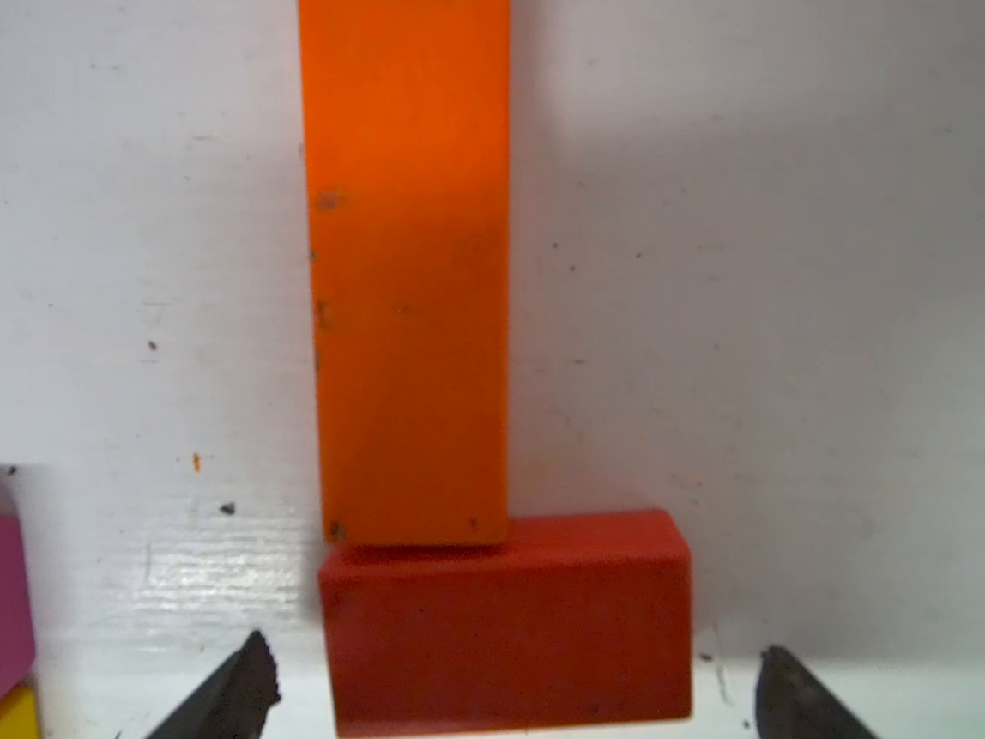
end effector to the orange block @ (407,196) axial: 2.2 cm
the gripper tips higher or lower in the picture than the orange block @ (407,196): lower
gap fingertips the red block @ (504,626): 1.0 cm
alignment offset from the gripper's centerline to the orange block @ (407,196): left by 1.4 cm; up by 6.9 cm
